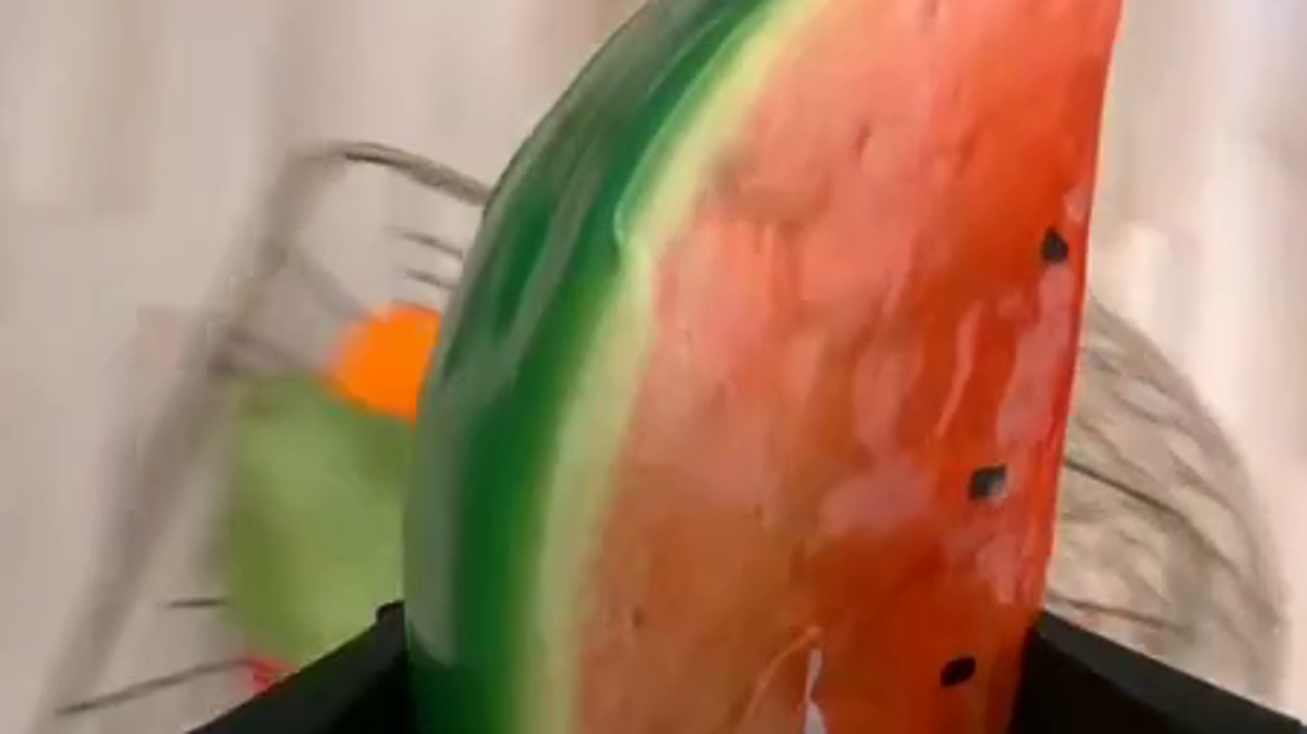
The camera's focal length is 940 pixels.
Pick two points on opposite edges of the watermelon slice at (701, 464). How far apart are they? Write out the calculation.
True size ~ 5.9 cm
Endpoints: (417, 439), (1055, 496)
Size in the image = sqrt((1055 - 417)**2 + (496 - 439)**2) = 641 px
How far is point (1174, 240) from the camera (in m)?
0.432
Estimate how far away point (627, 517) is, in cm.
6.4
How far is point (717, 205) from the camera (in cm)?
6.3
